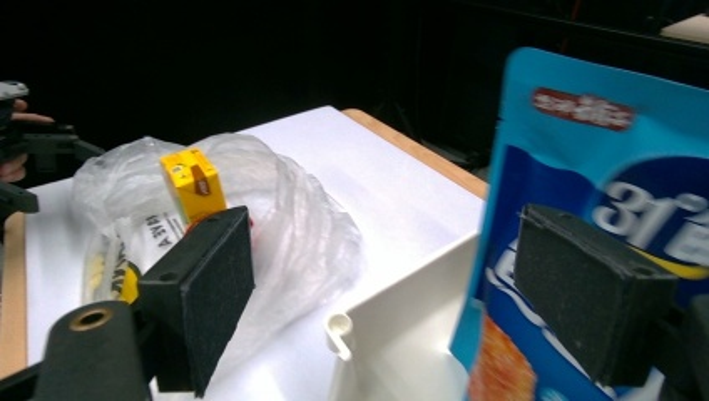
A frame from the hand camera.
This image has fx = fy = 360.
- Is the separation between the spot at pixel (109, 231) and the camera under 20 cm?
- no
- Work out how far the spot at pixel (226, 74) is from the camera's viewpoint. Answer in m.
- 1.148 m, roughly.
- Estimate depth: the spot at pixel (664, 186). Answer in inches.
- The camera is 5.6 in from the spot at pixel (664, 186).
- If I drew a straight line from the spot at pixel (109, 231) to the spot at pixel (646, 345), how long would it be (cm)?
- approx 46.6 cm
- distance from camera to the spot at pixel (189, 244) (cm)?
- The depth is 7.5 cm.
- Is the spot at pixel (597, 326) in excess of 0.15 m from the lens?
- no
